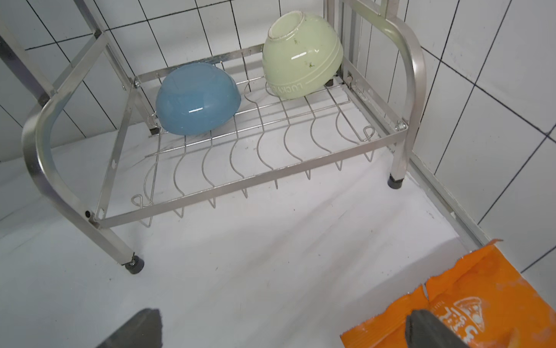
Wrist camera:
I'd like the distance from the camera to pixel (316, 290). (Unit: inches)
9.6in

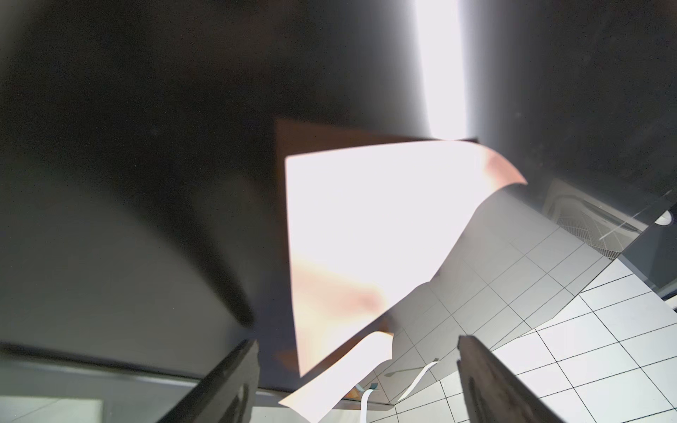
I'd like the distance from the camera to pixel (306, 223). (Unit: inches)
2.8in

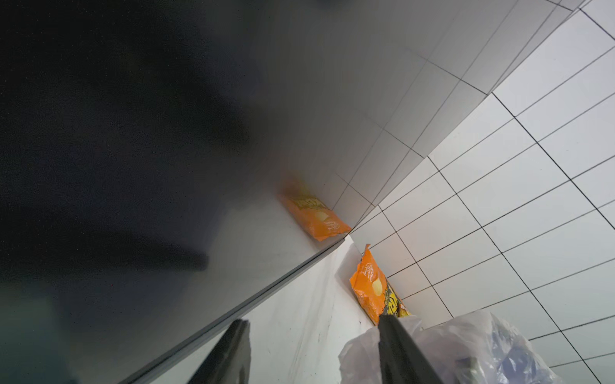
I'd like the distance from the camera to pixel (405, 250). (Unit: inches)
25.5in

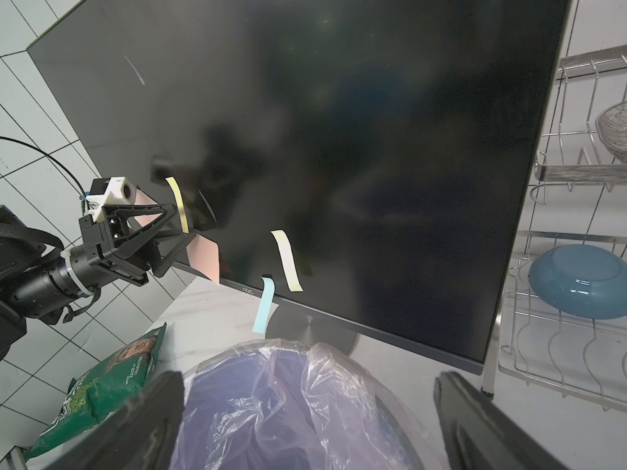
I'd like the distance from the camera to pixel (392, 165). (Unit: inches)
7.6in

